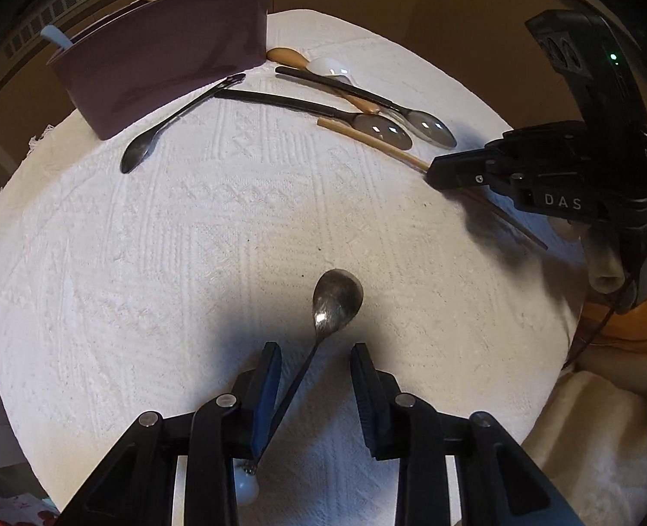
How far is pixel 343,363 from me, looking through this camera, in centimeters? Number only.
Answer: 12.6
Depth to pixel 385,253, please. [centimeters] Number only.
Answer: 14.8
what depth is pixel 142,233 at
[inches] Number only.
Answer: 5.3
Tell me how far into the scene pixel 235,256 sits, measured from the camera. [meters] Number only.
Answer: 0.138
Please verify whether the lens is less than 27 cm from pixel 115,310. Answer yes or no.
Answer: yes
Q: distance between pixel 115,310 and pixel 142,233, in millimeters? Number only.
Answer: 50
